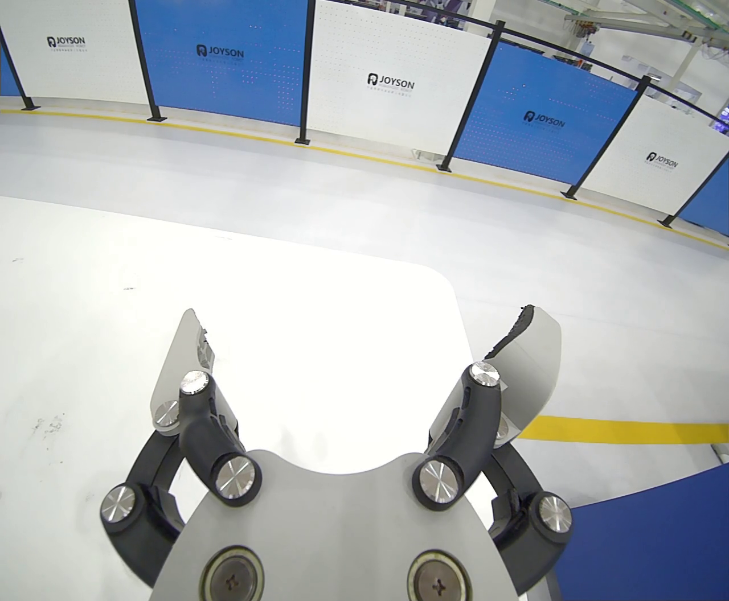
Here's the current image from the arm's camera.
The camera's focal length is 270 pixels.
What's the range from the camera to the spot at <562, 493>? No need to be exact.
Approximately 90 centimetres
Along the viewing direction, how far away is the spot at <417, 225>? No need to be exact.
Approximately 179 centimetres
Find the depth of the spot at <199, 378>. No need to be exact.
Approximately 9 centimetres
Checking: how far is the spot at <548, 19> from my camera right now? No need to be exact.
Approximately 221 centimetres
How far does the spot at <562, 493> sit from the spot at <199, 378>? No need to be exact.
Approximately 136 centimetres
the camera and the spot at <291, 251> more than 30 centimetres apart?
Yes
